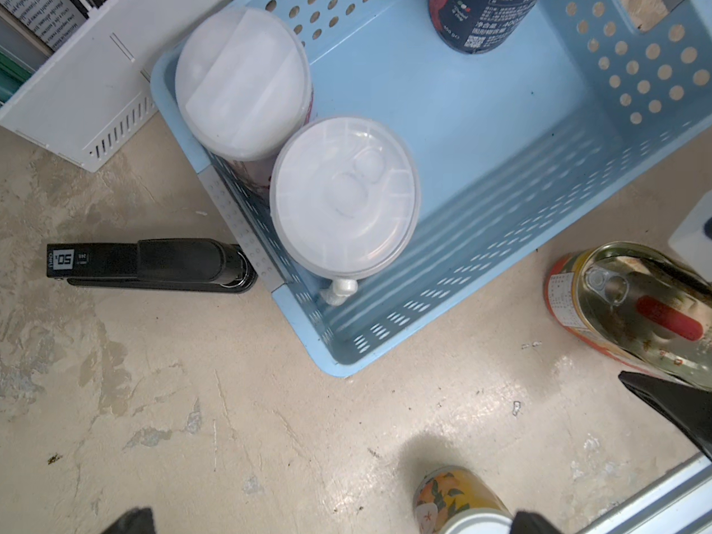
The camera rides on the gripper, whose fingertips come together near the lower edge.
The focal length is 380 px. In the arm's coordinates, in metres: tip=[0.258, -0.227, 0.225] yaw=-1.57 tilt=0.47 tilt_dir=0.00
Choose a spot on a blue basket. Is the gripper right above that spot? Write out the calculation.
Blue basket: at (485, 142)
Where the gripper would land: (337, 383)
Offset right in the picture ~ 0.117 m
Offset up in the picture ~ 0.178 m
Picture right, in the arm's axes = (cos(yaw), sin(yaw)) = (cos(-1.57), sin(-1.57)) = (0.001, -1.000)
Picture up, in the arm's axes = (-sin(yaw), cos(yaw)) = (1.000, 0.001)
Move = offset right * picture right + offset up * picture up = 0.117 * (0.001, -1.000) + 0.178 * (1.000, 0.001) = (0.178, -0.117) m
Target = tip + move = (0.258, -0.227) + (0.178, -0.117) = (0.436, -0.344) m
Length of the move = sqrt(0.178**2 + (-0.117)**2) = 0.213 m
Lined up (within 0.02 m)? 0.213 >= 0.02, so no
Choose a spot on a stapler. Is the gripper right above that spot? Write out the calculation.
Stapler: at (153, 264)
Where the gripper would land: (337, 383)
Offset right in the picture ~ -0.122 m
Offset up in the picture ~ 0.083 m
Picture right, in the arm's axes = (cos(yaw), sin(yaw)) = (cos(-1.57), sin(-1.57)) = (0.001, -1.000)
Picture up, in the arm's axes = (-sin(yaw), cos(yaw)) = (1.000, 0.001)
Move = offset right * picture right + offset up * picture up = -0.122 * (0.001, -1.000) + 0.083 * (1.000, 0.001) = (0.083, 0.122) m
Target = tip + move = (0.258, -0.227) + (0.083, 0.122) = (0.341, -0.105) m
Length of the move = sqrt(0.083**2 + 0.122**2) = 0.148 m
Lined up (within 0.02 m)? 0.148 >= 0.02, so no
